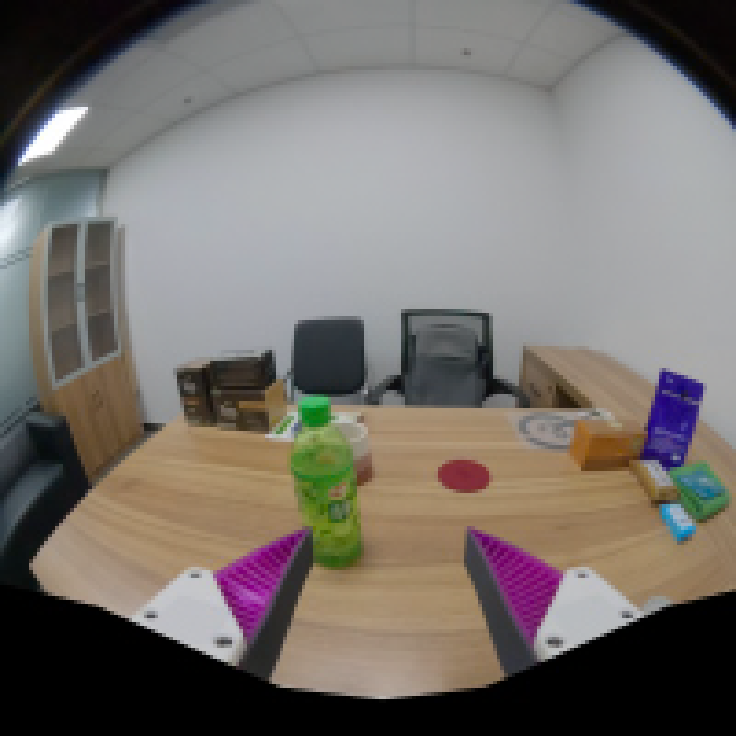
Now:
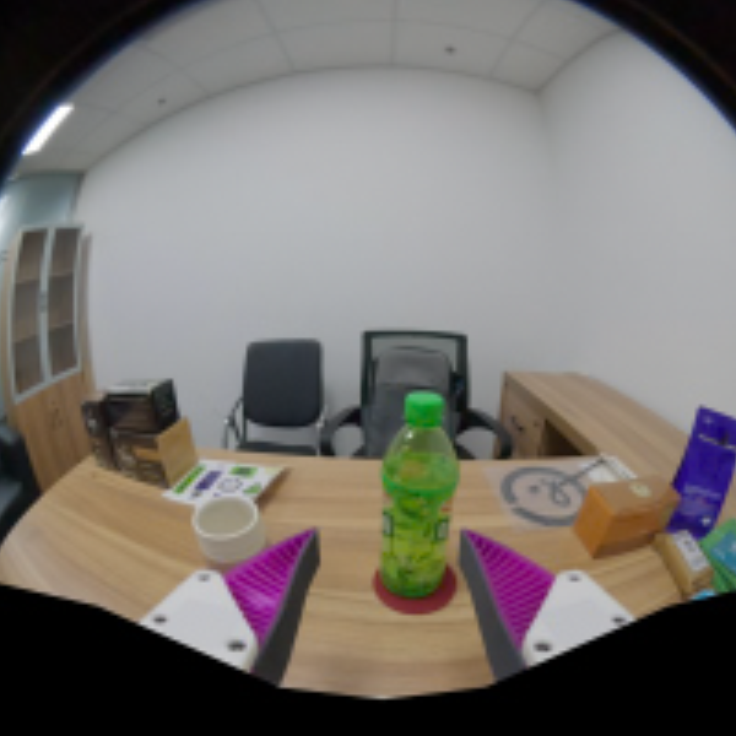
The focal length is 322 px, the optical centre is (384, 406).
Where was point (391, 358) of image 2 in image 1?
[427, 334]
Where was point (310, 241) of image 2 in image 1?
[348, 230]
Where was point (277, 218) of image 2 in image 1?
[316, 210]
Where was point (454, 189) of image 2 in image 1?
[476, 182]
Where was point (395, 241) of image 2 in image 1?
[425, 229]
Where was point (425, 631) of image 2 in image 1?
[473, 500]
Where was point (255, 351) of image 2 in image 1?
[303, 328]
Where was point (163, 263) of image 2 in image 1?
[206, 250]
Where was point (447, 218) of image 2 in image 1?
[470, 209]
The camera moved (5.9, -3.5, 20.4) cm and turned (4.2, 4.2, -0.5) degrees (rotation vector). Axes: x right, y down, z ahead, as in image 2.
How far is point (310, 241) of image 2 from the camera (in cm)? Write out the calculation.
Same point in image 1: (348, 230)
Lens distortion: too large to triangulate
Depth ≈ 141.3 cm
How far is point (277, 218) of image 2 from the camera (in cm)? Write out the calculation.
Same point in image 1: (316, 210)
Lens distortion: too large to triangulate
Depth ≈ 136.7 cm
